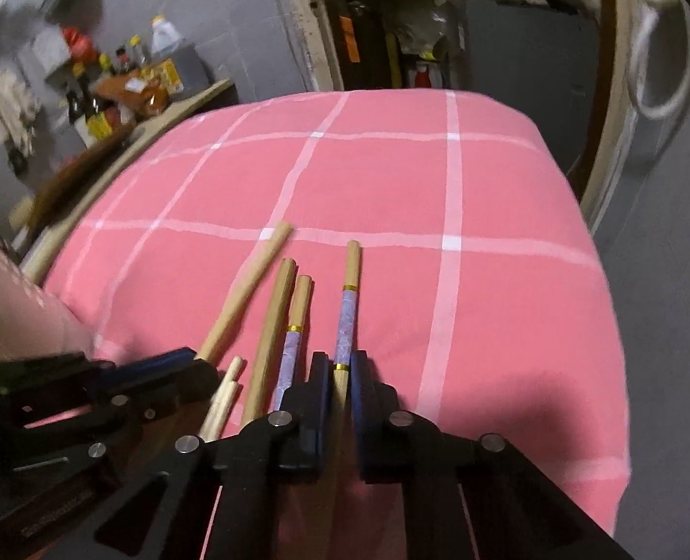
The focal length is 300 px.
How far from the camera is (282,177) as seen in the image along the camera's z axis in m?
0.20

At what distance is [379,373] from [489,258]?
0.08 metres

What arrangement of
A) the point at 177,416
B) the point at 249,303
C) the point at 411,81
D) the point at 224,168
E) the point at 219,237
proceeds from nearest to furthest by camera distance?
the point at 177,416 → the point at 249,303 → the point at 219,237 → the point at 224,168 → the point at 411,81

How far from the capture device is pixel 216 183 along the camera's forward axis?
216mm

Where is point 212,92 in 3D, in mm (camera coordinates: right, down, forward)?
(-302, -437, 548)

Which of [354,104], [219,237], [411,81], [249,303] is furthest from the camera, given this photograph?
[411,81]

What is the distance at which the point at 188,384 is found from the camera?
0.11 m

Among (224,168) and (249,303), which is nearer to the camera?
(249,303)

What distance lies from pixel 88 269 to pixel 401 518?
11.60 inches

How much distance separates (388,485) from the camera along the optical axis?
0.299ft

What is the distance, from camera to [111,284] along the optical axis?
180mm

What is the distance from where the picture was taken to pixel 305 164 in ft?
0.68

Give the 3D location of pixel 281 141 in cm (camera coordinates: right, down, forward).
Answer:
(-5.3, -11.7, 23.1)

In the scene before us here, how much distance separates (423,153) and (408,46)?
5.760 feet

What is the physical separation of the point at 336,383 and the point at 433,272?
67 millimetres

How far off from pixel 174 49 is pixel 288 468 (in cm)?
78.8

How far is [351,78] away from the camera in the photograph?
2.196 feet

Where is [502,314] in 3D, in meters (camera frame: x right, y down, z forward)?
(0.070, 0.015, 0.119)

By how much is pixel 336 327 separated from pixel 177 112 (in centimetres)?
62.3

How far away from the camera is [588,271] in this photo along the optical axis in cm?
11.9

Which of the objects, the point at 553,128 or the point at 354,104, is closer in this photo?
the point at 354,104

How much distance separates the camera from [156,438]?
0.10 m

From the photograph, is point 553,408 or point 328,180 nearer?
point 553,408
